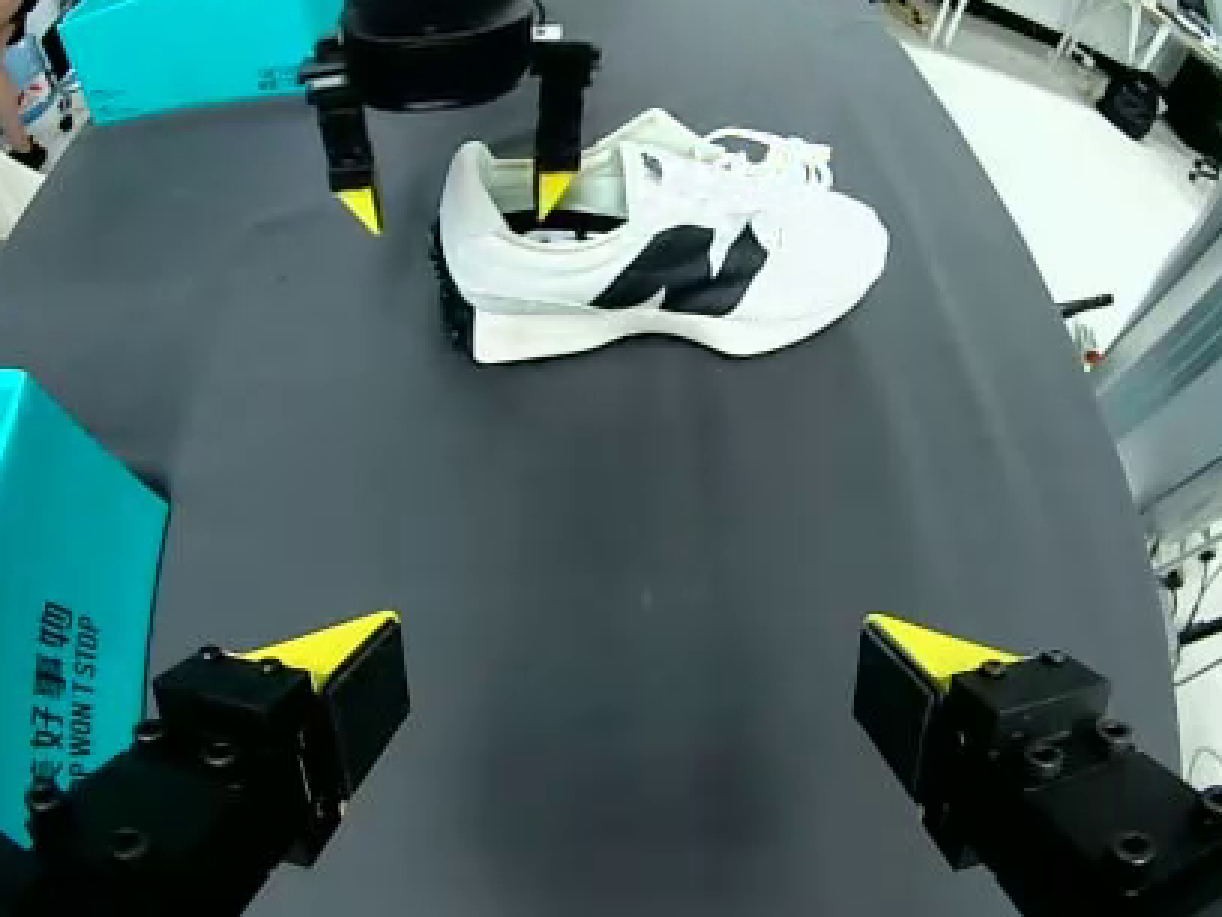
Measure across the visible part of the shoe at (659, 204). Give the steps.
Actual size ≈ 13.1 cm
Edge pixels: (657, 109), (662, 334)
Size in the image = √((662 − 657)² + (334 − 109)²) = 225 px
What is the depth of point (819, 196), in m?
0.37
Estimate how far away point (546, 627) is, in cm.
29.0
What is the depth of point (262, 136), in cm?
45.0
